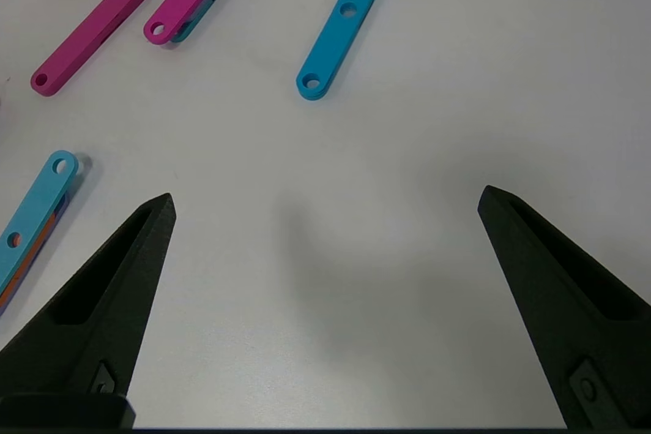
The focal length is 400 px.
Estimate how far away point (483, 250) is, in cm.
19.4
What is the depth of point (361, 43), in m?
0.232
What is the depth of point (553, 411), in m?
0.173
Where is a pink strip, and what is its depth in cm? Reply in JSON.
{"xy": [44, 76], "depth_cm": 26.3}
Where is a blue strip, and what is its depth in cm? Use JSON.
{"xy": [316, 79], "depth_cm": 22.8}
